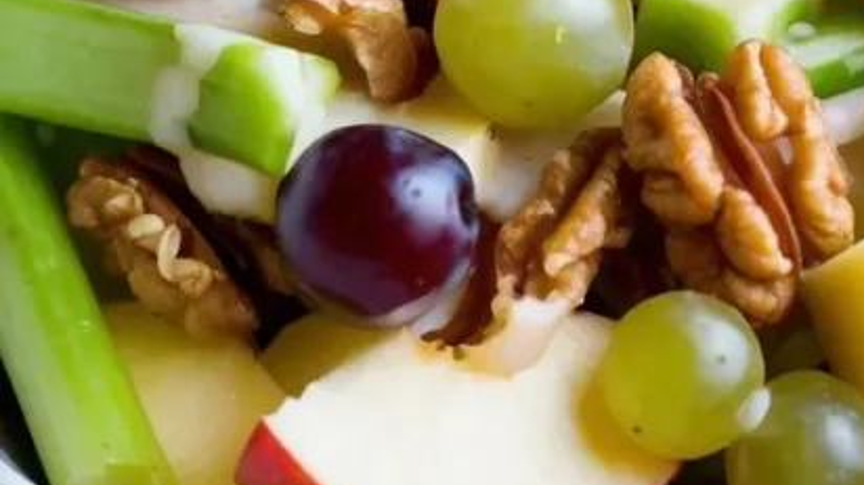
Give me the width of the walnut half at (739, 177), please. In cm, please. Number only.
2.4
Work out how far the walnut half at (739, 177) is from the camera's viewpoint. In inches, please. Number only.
18.0
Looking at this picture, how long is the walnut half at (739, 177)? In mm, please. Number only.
34
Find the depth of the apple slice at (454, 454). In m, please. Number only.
0.446
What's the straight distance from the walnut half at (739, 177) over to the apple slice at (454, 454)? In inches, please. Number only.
1.9
